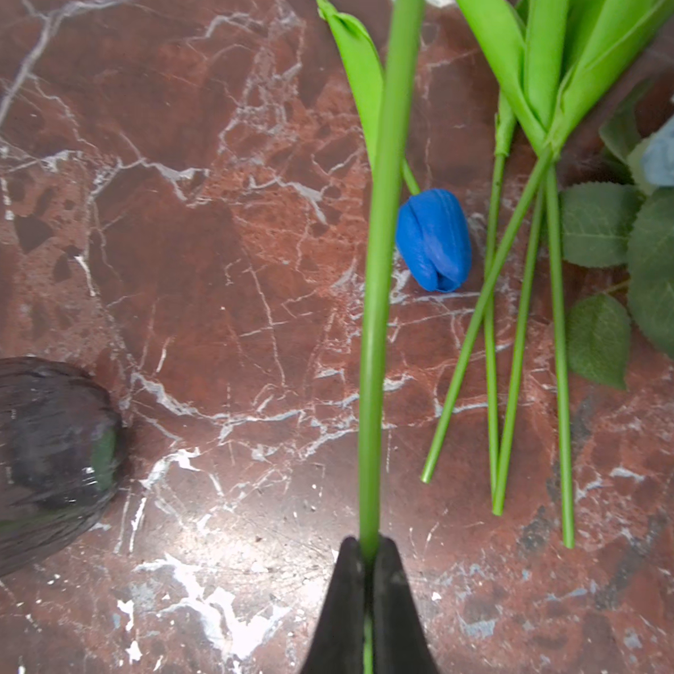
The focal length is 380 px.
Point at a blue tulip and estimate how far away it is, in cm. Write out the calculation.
Location: (432, 227)
Edges: (423, 192), (443, 291)
Size in pixels = √((443 - 423)² + (291 - 192)²) = 101 px
Physical size ≈ 4.6 cm
Distance = focal length · physical size / size in pixels = 380 · 4.6 / 101 = 17.3 cm
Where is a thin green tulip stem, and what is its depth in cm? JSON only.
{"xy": [538, 213], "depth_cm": 19.2}
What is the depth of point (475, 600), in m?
0.20
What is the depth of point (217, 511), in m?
0.22
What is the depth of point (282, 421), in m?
0.22
